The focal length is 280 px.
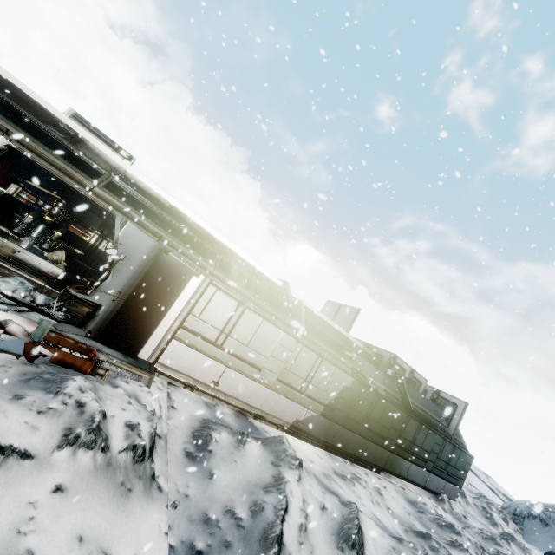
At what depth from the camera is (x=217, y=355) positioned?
26.4ft

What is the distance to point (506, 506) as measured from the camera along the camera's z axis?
2444cm

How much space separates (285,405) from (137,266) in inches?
252

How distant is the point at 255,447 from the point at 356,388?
564 cm

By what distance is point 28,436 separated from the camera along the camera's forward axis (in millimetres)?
3312

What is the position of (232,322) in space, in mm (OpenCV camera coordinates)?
(-1314, 1314, 8164)

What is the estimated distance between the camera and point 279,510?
493 cm

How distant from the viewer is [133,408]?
4.78 metres

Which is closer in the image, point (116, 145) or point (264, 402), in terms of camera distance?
point (264, 402)

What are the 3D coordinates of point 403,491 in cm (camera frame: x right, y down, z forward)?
(532, 902, 1170)

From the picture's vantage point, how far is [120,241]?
239 inches

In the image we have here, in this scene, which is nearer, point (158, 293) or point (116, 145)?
point (158, 293)

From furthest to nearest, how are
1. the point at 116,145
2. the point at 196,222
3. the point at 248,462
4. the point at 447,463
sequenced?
the point at 447,463, the point at 116,145, the point at 196,222, the point at 248,462

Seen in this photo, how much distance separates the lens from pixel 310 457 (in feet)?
28.9

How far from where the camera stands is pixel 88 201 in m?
12.2

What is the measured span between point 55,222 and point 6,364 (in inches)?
431

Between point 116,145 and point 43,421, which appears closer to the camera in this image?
point 43,421

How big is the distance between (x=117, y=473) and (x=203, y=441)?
2.21m

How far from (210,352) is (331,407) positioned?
5273 mm

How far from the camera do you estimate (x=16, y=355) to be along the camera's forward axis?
4.36 meters

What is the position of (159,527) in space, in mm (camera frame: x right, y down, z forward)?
(-1694, 3580, 3971)

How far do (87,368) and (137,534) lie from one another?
284cm

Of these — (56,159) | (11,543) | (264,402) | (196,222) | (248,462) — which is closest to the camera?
(11,543)
